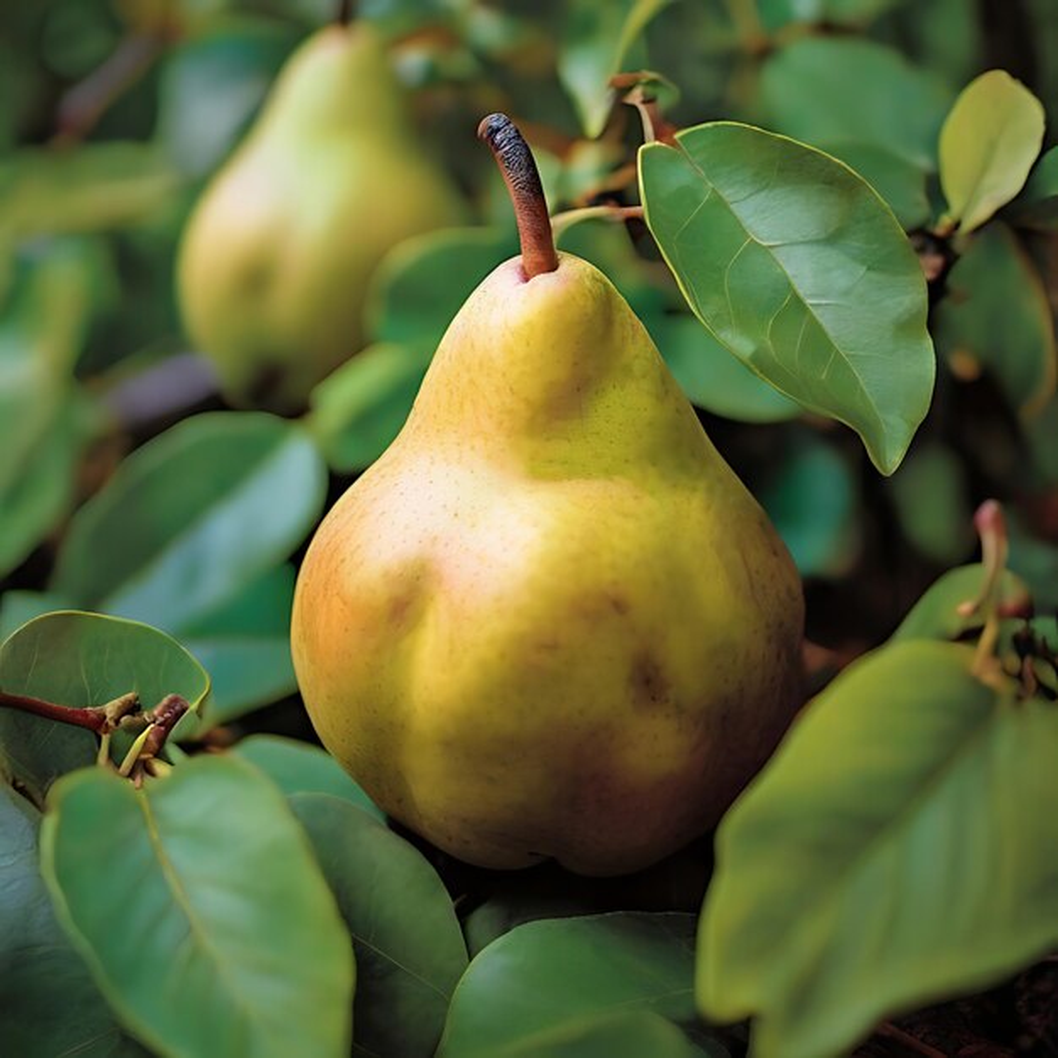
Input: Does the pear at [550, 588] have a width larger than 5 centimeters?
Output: yes
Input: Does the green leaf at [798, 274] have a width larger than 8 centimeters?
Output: no
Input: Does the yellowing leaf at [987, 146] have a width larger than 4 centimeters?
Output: no
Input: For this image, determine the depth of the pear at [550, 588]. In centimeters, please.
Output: 30.7 centimeters
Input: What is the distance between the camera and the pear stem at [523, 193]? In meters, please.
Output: 0.327 meters
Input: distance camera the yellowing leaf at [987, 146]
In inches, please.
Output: 13.9 inches
